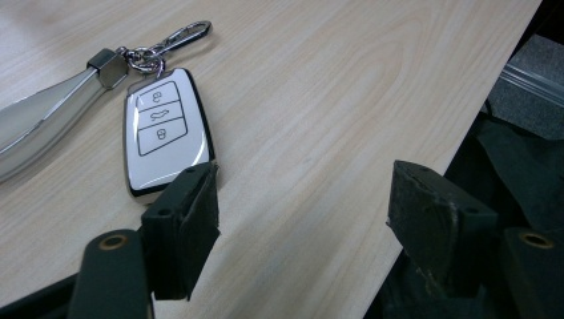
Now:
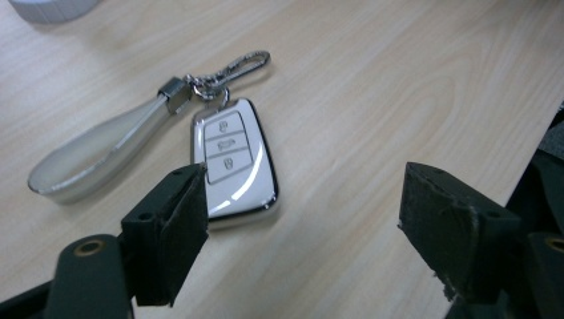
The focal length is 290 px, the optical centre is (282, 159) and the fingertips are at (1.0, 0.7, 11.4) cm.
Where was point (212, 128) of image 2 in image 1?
[145, 99]
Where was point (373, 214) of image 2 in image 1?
[317, 180]
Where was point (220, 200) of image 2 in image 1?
[151, 170]
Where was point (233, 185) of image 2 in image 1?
[166, 156]
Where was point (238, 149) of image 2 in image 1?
[172, 119]
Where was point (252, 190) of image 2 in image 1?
[186, 161]
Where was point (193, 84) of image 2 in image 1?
[128, 56]
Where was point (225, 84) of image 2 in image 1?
[162, 55]
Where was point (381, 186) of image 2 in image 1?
[325, 152]
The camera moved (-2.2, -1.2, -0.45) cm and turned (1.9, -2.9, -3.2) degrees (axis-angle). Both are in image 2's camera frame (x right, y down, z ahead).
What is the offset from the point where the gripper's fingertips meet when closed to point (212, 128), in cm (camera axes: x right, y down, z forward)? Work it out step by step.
Same point in image 1: (145, 99)
Lens distortion: small
With the camera's turn undone = (145, 99) rotated by (-1.9, 2.9, 3.2) degrees = (167, 103)
Parallax in x = 167 - 212 = -45 px
Pixels from centre = 167 - 282 = -115 px
Depth = (focal length * move right - pixels from centre * move ahead) / parallax = (290 * (-2.2) - (-115) * (-0.45)) / (-45) = (-638 - 51.75) / (-45) = -689.75 / (-45) = 15.3 cm
Right of the camera = (x - centre x) * depth / focal length = (212 - 282) * 15.3 / 290 = -3.7 cm
Down from the camera = (y - centre y) * depth / focal length = (128 - 159) * 15.3 / 290 = -1.6 cm
From the fingertips = (right, down, depth) - fingertips = (-3.7, -1.6, 15.3) - (1.0, 0.7, 11.4) = (-4.7, -2.3, 3.9) cm
Between the fingers? no
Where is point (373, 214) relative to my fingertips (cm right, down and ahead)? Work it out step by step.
Same point in image 1: (317, 180)
Lens distortion: small
With the camera's turn undone = (317, 180) rotated by (-1.9, 2.9, 3.2) degrees = (331, 192)
Parallax in x = 331 - 373 = -42 px
Pixels from centre = 331 - 282 = 49 px
Depth = (focal length * move right - pixels from centre * move ahead) / parallax = (290 * (-2.2) - 49 * (-0.45)) / (-42) = (-638 - (-22.05)) / (-42) = -615.95 / (-42) = 14.7 cm
Right of the camera = (x - centre x) * depth / focal length = (373 - 282) * 14.7 / 290 = 4.6 cm
Down from the camera = (y - centre y) * depth / focal length = (214 - 159) * 14.7 / 290 = 2.8 cm
From the fingertips = (right, down, depth) - fingertips = (4.6, 2.8, 14.7) - (1.0, 0.7, 11.4) = (3.6, 2.1, 3.3) cm
Between the fingers? no
